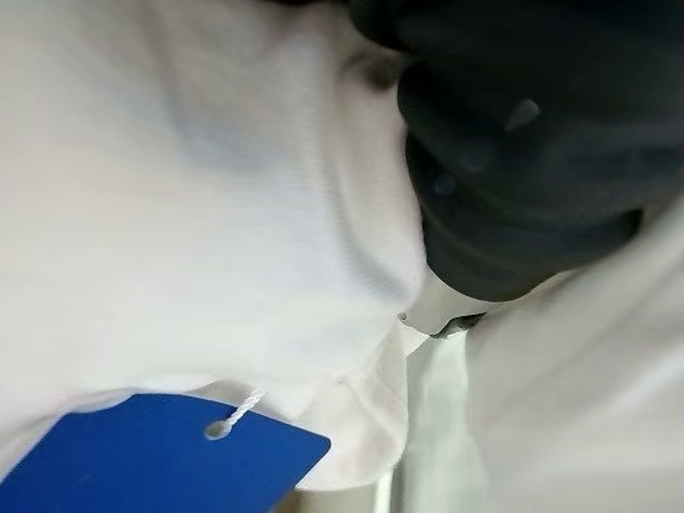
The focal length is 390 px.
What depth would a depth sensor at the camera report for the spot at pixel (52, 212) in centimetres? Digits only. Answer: 8.1
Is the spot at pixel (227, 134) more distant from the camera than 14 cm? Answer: no
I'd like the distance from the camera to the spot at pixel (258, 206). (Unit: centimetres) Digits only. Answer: 6.4
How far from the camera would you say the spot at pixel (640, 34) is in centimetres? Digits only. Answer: 4.2
